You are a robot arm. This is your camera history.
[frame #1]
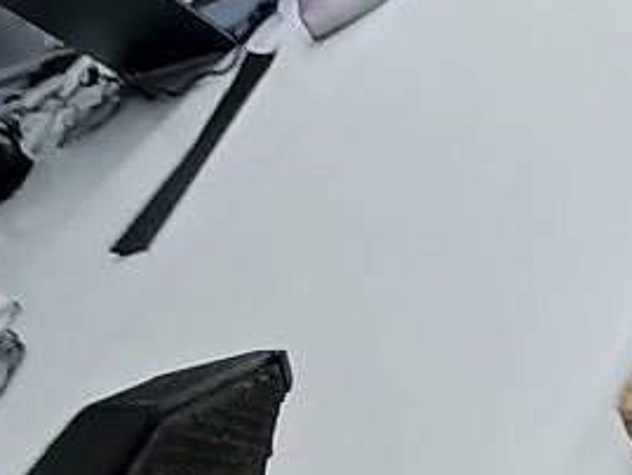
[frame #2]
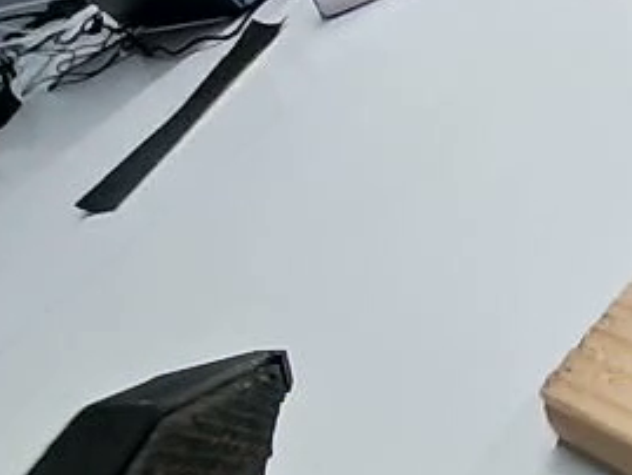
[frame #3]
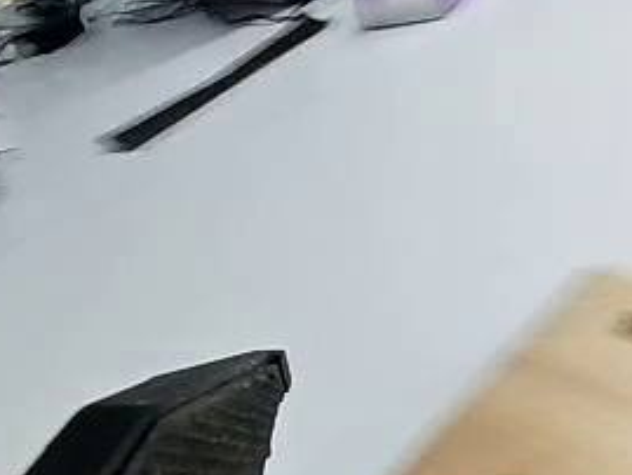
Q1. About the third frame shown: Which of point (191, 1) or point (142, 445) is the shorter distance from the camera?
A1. point (142, 445)

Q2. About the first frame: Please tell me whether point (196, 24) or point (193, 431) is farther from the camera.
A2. point (196, 24)

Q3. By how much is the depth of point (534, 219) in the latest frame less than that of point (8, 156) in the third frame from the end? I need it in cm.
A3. 71.8

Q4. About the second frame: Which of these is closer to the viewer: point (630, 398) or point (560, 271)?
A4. point (630, 398)

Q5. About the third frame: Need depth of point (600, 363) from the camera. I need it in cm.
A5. 24.0

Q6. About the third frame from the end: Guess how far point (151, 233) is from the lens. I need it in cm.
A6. 62.5

